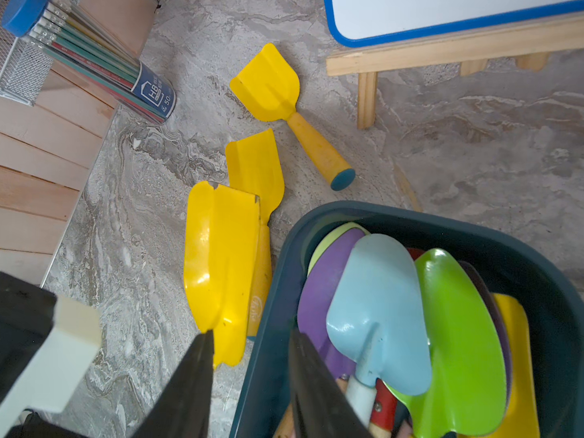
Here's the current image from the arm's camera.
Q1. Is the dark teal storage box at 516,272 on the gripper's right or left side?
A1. My answer: right.

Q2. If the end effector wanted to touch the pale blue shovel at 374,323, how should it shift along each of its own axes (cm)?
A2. Using the gripper's own axes, the move from the fingertips to the pale blue shovel at 374,323 is 8.3 centimetres right, 7.0 centimetres down and 6.7 centimetres forward.

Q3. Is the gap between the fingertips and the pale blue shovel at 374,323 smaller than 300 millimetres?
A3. Yes.

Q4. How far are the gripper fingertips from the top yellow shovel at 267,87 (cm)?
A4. My estimate: 30.3 centimetres.

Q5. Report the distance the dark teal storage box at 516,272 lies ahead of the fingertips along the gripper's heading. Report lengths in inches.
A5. Around 2.6 inches forward.

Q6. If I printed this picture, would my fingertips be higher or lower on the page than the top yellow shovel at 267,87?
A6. The fingertips are lower in the picture.

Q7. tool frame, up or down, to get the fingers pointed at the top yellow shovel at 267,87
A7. For pointing at the top yellow shovel at 267,87, the required vertical shift in the gripper's frame is up.

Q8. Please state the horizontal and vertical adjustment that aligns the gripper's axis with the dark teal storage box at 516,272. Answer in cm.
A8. Move the gripper 16.0 centimetres right and 2.6 centimetres down.

